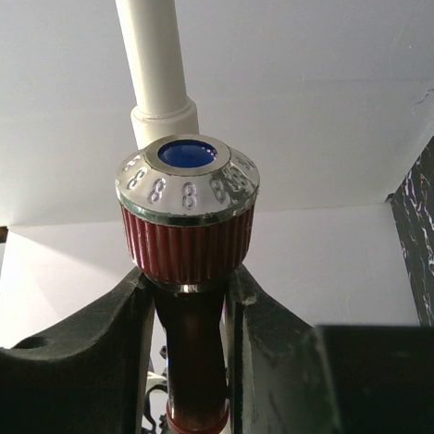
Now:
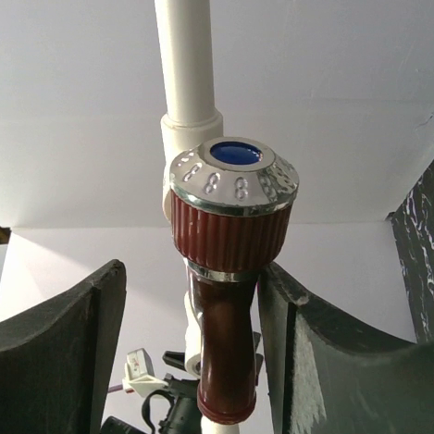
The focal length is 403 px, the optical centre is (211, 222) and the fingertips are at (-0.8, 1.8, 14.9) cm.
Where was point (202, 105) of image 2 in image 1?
[172, 95]
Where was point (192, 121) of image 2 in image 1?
[162, 113]
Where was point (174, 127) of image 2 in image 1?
[144, 119]
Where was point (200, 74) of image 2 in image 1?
[169, 62]
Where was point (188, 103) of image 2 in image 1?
[157, 94]
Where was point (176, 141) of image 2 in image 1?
[147, 134]
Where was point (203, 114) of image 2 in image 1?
[174, 104]
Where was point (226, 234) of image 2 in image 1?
[177, 246]
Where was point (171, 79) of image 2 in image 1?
[137, 70]
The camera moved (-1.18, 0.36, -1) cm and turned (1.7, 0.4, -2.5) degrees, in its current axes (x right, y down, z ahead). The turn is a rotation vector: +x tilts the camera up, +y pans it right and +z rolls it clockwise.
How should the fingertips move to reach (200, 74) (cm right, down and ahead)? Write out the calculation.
Match in image 1: (169, 62)
Lens distortion: small
With the camera's turn undone = (169, 62) rotated by (-1.7, -0.4, 2.5) degrees = (173, 74)
Disparity in x = 173 - 200 = -27 px
Pixels from centre = 173 - 211 = -38 px
Depth = (focal length · move right - pixels from centre · move ahead) / disparity = (403 · (-1.18) - (-38) · (-1)) / (-27) = (-475.54 - 38) / (-27) = -513.54 / (-27) = 19.0 cm
Right of the camera = (x - centre x) · depth / focal length = (200 - 211) · 19.0 / 403 = -0.5 cm
Down from the camera = (y - centre y) · depth / focal length = (74 - 222) · 19.0 / 403 = -7.0 cm
From the fingertips = (right, down, depth) - fingertips = (-0.5, -7.0, 19.0) - (-0.8, 1.8, 14.9) = (0.3, -8.8, 4.1) cm
Between the fingers? no
